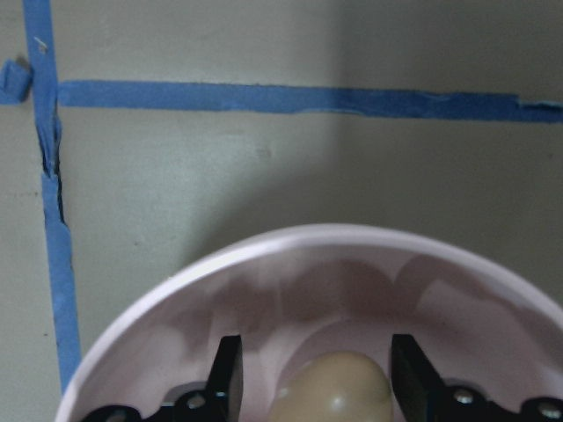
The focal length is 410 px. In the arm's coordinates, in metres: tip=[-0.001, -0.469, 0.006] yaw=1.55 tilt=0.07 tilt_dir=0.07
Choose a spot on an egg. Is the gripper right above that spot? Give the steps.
Egg: pixel (340, 387)
Going straight down, the gripper lands at: (315, 358)
Gap right in the image ≈ 0.008 m
Gap up in the image ≈ -0.004 m
Image right, in the arm's axes = (cos(yaw), sin(yaw)) = (cos(1.55), sin(1.55)) = (0.021, 1.000)
Image up, in the arm's axes = (-sin(yaw), cos(yaw)) = (-1.000, 0.021)
Move = gap right · image right + gap up · image up = 0.008 · (0.021, 1.000) + (-0.004) · (-1.000, 0.021) = (0.004, 0.008) m
Target = tip + move = (-0.001, -0.469) + (0.004, 0.008) = (0.003, -0.461) m
Length of the move = √(0.004² + 0.008²) = 0.009 m
Lined up (within 0.02 m)? 0.009 < 0.02, so yes
